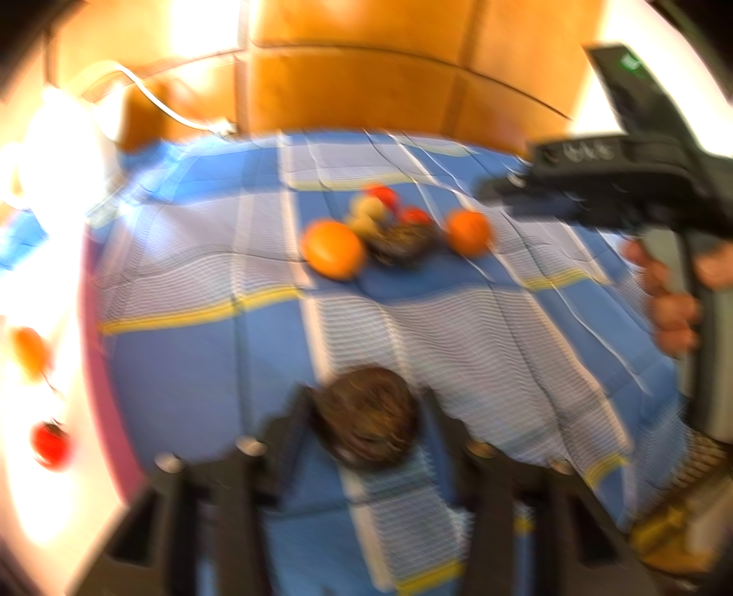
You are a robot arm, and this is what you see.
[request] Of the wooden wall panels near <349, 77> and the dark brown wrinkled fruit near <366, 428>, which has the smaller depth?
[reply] The dark brown wrinkled fruit.
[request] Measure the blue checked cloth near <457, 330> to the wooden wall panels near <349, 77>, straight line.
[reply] About 44.4 cm.
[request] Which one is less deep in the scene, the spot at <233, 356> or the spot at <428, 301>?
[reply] The spot at <233, 356>.
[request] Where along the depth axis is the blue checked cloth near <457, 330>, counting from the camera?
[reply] About 16.0 cm.
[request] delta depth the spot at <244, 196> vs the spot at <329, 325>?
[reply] About 8.5 cm.
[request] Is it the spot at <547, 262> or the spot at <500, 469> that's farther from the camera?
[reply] The spot at <547, 262>.
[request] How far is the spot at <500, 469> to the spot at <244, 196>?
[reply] About 26.9 cm.
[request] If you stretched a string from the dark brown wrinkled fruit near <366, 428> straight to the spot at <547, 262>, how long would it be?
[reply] About 22.8 cm.
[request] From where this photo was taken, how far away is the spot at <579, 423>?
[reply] About 12.5 cm.
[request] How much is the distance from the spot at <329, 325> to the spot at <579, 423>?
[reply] About 16.1 cm.
